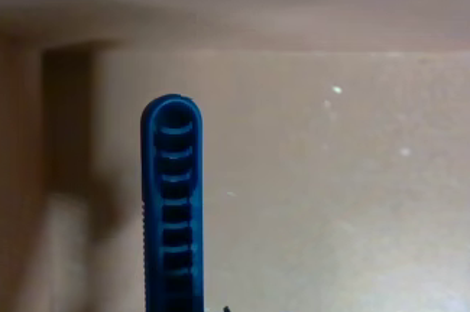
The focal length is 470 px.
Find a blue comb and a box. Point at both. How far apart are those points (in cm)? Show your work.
Blue comb: at (172, 129), depth ≈ 8.3 cm
Box: at (409, 81), depth ≈ 11.9 cm
Gap across the image ≈ 6.2 cm
Depth gap = 11.9 - 8.3 = 3.6 cm
Total distance = √(gap across the image² + depth gap²) = √(6.2² + 3.6²) = 7.2 cm
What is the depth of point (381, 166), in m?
0.123
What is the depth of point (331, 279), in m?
0.128
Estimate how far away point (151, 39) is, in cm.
10.4
